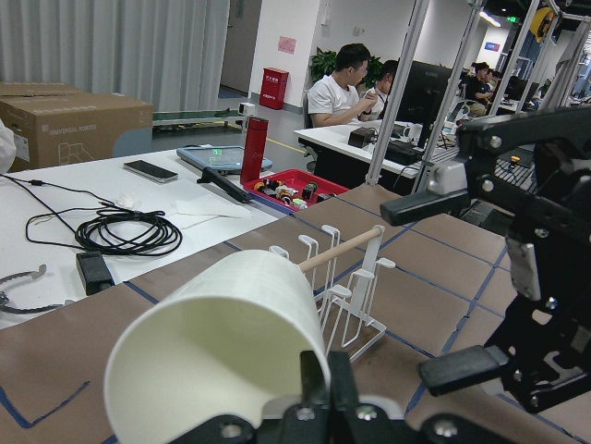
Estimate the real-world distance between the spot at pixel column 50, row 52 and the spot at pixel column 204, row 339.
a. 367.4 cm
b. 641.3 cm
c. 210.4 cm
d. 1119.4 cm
a.
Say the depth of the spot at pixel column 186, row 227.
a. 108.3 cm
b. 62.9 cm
a.
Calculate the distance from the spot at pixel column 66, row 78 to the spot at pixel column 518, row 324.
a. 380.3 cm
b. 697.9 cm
a.
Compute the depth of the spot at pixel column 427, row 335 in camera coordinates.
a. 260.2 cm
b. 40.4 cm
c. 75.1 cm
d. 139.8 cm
c.
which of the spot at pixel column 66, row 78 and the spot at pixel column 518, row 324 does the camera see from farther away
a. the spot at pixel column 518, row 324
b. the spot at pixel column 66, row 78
b.
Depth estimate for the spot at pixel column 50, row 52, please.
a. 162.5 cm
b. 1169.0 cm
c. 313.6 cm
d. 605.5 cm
c.
